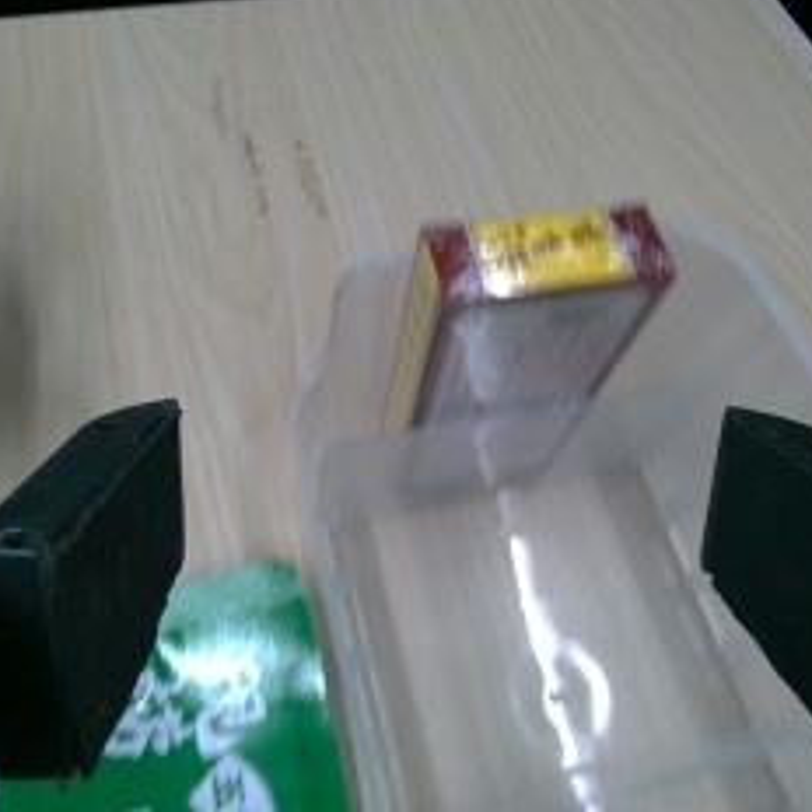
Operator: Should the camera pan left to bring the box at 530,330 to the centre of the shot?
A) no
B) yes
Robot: A
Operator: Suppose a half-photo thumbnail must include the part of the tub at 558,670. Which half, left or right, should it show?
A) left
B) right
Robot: B
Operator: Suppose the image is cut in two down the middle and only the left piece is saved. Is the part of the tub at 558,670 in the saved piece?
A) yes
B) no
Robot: B
